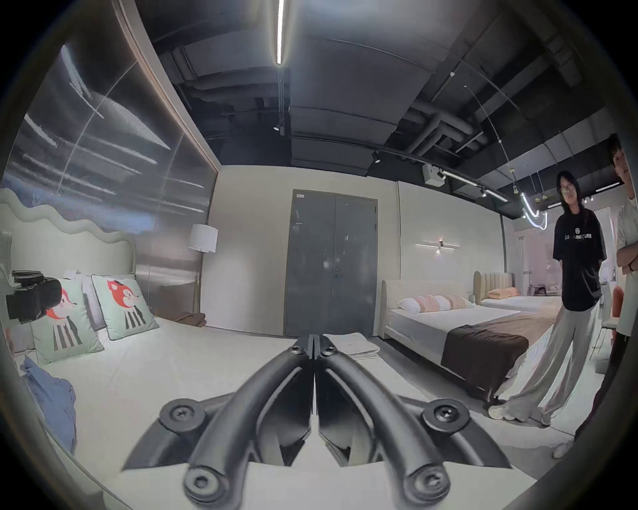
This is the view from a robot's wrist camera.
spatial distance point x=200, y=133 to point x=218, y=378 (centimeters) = 280.6
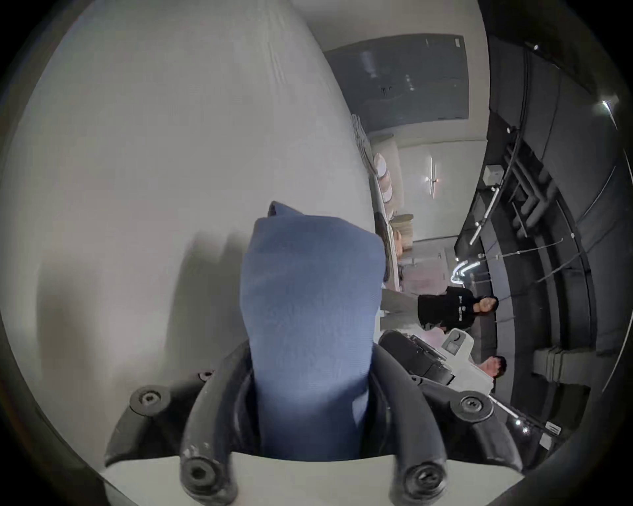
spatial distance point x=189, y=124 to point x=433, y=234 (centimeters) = 615.6
